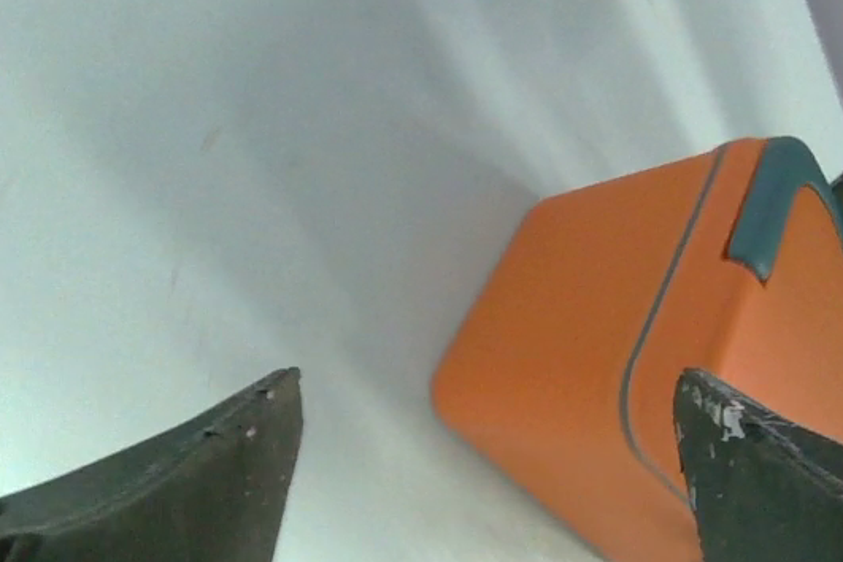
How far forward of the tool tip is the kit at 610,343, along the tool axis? approx. 74 millimetres
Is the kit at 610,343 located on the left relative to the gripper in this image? no
